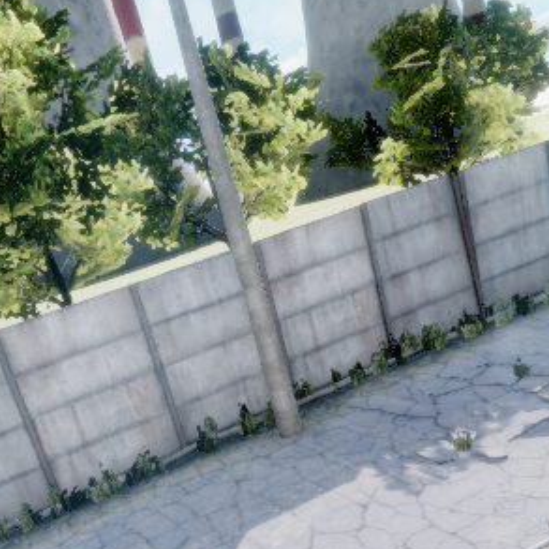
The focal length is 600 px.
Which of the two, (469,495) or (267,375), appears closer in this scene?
(469,495)

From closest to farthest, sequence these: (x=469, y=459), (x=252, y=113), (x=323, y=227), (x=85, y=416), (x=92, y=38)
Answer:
1. (x=469, y=459)
2. (x=85, y=416)
3. (x=323, y=227)
4. (x=252, y=113)
5. (x=92, y=38)

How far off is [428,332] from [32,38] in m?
10.7

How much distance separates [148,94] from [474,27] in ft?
33.1

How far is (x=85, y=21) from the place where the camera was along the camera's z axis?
3112 inches

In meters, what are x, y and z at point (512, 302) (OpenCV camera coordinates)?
(6.04, 0.92, 16.98)

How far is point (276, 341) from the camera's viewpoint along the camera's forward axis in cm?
1166

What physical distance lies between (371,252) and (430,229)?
77.0 inches

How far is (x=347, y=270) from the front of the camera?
48.1 ft

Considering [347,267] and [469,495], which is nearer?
[469,495]

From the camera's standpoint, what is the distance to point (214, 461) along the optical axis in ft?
37.8

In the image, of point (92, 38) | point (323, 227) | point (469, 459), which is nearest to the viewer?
point (469, 459)

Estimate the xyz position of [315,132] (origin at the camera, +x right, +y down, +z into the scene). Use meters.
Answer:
(1.16, -4.42, 21.45)

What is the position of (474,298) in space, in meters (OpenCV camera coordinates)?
(5.01, 0.79, 16.60)

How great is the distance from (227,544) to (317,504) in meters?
1.55

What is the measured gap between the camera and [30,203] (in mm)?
11455

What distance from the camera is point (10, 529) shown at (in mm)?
10407

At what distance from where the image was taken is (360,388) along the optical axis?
44.9 ft

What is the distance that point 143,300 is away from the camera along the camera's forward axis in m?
12.2

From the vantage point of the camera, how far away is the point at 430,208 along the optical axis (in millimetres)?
16086

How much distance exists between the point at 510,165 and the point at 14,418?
44.3 feet

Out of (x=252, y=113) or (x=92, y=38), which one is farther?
(x=92, y=38)

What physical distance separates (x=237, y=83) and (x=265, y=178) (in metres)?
2.90
